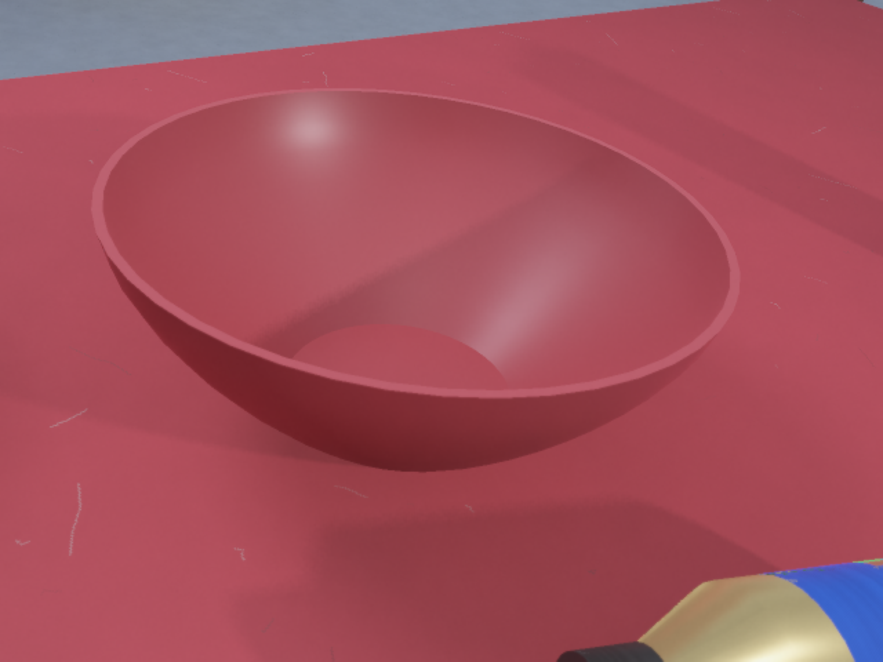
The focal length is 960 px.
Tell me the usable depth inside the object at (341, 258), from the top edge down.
2 in.
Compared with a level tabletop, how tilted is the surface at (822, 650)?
14 degrees.
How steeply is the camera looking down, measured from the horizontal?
33 degrees.
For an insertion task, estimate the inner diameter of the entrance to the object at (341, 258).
6 in.
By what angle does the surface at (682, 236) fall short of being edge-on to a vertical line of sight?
21 degrees.
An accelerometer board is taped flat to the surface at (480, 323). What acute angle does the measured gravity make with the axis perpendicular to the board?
42 degrees.
